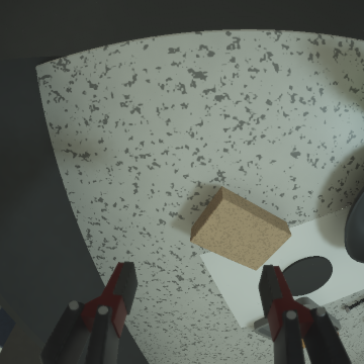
### By how much should the gripper move forward to bring its tips level with the coaster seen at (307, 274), in cm?
13.7

### How far off is the bolt seen at (352, 305) from the fingertips in each gripper direction, in cm?
right by 28.8 / down by 24.8 / forward by 13.6

### Operator question: is the coaster on the right of the gripper? Write 1 for yes and 0 for no.
1

### In this wrist-cam shot, is the box seen at (239, 229) on the left or the right side of the fingers?
right

